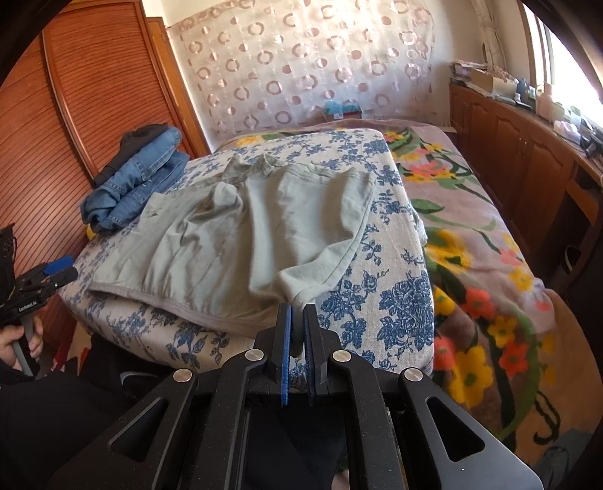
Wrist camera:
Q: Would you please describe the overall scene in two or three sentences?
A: This is an indoor room where a garment is spread out on a patterned surface in front of a gripper, with more clothing piled nearby. Wooden furniture stands on both sides, and a curtain with a ring pattern hangs at the back. Part of another hand-held device and a person's hand can be seen at the left edge.
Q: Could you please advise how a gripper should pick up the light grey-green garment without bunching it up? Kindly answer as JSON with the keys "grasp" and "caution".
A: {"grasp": "Pinch a single edge or corner of the fabric gently and lift it slowly.", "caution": "Avoid catching the patterned cloth underneath."}
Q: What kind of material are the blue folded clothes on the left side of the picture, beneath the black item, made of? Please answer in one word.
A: Denim
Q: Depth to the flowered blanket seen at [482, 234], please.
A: That's 47.9 cm.
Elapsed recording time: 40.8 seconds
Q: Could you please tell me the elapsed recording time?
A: The elapsed recording time is 40.8 seconds.
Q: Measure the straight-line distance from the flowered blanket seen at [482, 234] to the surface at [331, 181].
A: Straight line: 50.4 cm.
